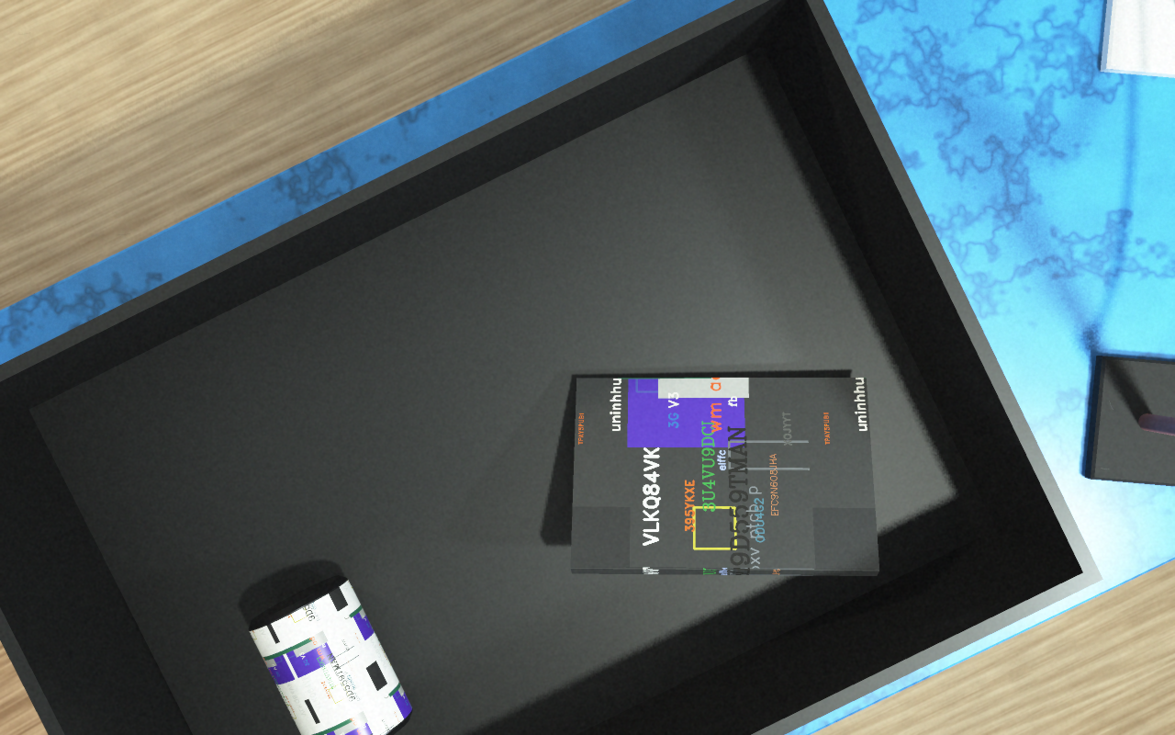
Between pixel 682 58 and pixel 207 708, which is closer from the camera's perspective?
pixel 682 58

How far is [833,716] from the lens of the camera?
0.955 metres

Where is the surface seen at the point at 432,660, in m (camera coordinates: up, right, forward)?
(-0.210, -0.111, 0.951)

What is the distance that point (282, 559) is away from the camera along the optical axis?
949mm

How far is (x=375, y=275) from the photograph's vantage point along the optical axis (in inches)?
37.12

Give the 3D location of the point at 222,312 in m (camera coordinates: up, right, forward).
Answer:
(0.039, -0.259, 0.940)

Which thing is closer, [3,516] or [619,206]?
[3,516]

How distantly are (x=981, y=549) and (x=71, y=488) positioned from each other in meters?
0.644

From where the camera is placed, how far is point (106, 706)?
0.850m

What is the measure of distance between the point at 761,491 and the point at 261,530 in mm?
357

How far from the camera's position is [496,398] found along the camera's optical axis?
945 mm

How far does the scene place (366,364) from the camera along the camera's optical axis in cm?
94.5

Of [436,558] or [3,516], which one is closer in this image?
[3,516]

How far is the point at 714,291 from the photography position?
94.3 centimetres

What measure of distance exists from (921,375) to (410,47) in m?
0.921

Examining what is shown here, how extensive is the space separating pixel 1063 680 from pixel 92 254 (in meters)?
1.322

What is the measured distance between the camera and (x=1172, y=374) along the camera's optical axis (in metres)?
0.932
